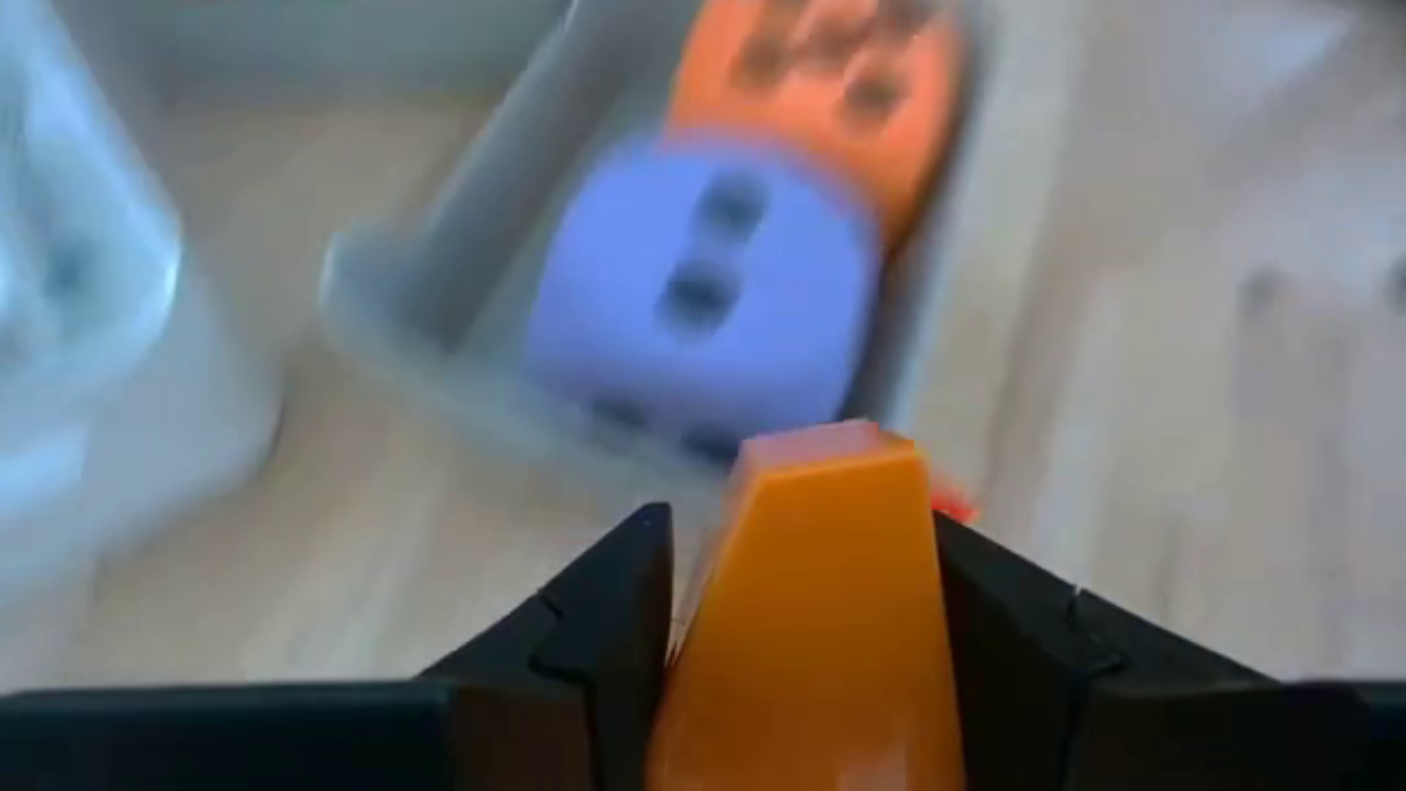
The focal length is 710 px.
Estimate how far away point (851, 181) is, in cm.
19.8
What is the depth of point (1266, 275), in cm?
31.4
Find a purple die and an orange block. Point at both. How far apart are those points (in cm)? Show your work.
Purple die: pixel (699, 310), depth ≈ 16.8 cm
Orange block: pixel (807, 704), depth ≈ 8.2 cm
Offset across the image ≈ 5.8 cm
Depth offset = 16.8 - 8.2 = 8.6 cm
Distance = √(offset across the image² + depth offset²) = √(5.8² + 8.6²) = 10.4 cm
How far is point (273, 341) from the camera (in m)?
0.235
